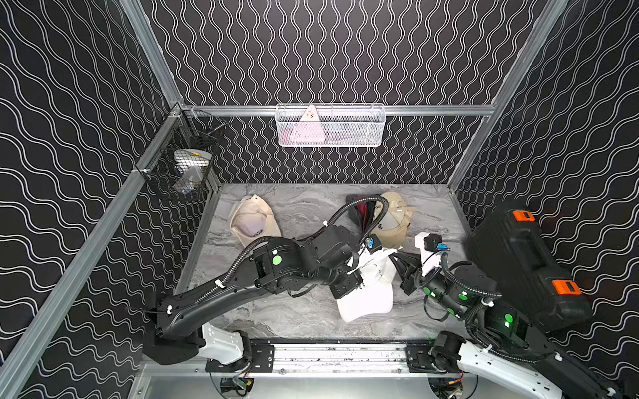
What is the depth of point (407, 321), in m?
0.836
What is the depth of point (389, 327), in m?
0.825
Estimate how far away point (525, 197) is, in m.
0.805
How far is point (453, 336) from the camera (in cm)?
67.5
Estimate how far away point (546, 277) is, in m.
0.643
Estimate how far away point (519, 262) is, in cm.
72.3
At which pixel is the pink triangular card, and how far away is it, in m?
(305, 132), 0.894 m
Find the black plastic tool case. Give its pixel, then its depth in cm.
(510, 250), 75.6 cm
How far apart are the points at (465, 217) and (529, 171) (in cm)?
36.8
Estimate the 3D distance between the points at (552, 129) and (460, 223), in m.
0.477
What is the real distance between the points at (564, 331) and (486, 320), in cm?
39.7
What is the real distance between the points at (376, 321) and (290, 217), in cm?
54.1
